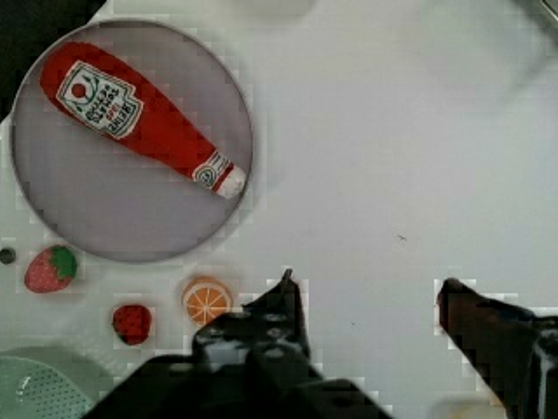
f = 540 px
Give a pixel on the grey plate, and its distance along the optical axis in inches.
(65, 217), 22.2 inches
